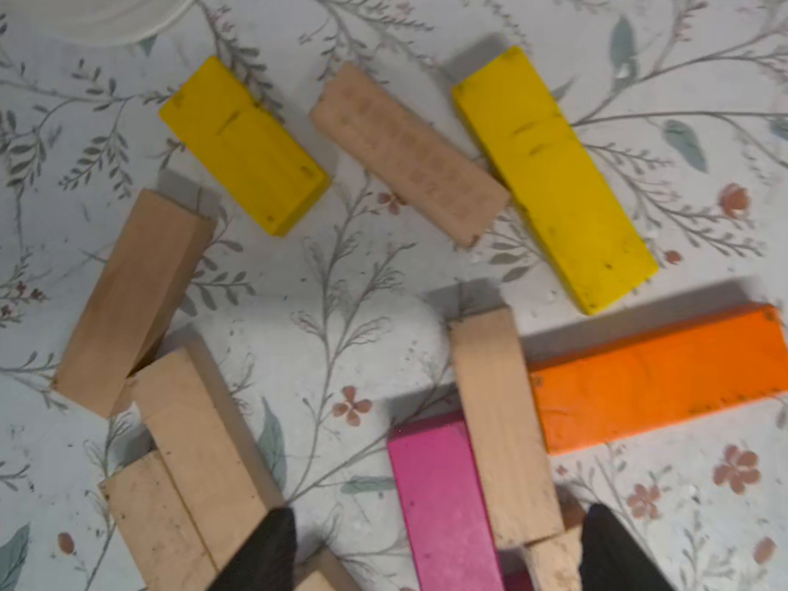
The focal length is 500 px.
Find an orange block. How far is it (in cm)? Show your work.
Position in the image: (710, 364)
Edges: (538, 412), (785, 343)
Apparent size = √((785 − 538)² + (412 − 343)²) = 256 px
True size ≈ 8.7 cm
Distance from the camera = focal length × true size / apparent size = 500 × 8.7 / 256 = 17.0 cm
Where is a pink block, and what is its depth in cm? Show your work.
Position in the image: (432, 456)
Edges: (406, 526), (483, 507)
Apparent size = √((483 − 406)² + (526 − 507)²) = 79 px
True size ≈ 2.7 cm
Distance from the camera = focal length × true size / apparent size = 500 × 2.7 / 79 = 17.1 cm
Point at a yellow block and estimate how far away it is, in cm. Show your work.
Position in the image: (237, 138)
Edges: (185, 85), (305, 212)
Apparent size = √((305 − 185)² + (212 − 85)²) = 175 px
True size ≈ 6.1 cm
Distance from the camera = focal length × true size / apparent size = 500 × 6.1 / 175 = 17.4 cm
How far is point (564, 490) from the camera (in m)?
0.184
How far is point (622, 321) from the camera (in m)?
0.184
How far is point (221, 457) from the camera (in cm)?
17.2
